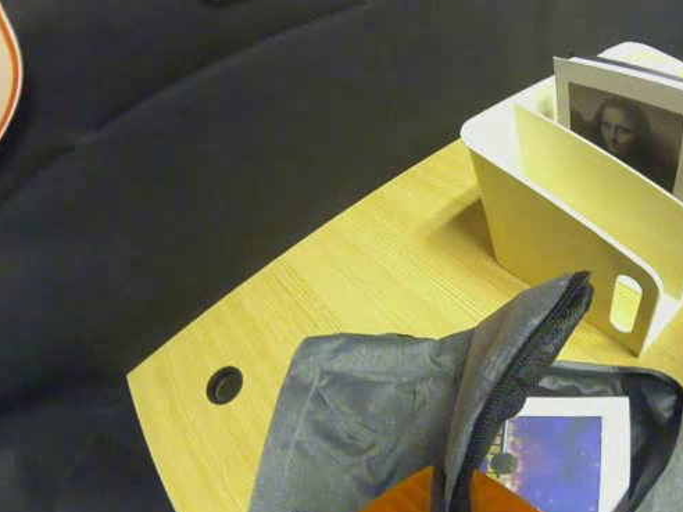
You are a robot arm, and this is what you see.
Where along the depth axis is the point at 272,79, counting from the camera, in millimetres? 456
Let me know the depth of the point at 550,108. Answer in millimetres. 437
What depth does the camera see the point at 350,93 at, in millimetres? 521
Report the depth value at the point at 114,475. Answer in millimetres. 570
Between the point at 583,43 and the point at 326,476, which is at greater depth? point at 583,43
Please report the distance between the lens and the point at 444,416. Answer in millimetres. 353
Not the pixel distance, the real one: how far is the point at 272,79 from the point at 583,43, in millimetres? 598
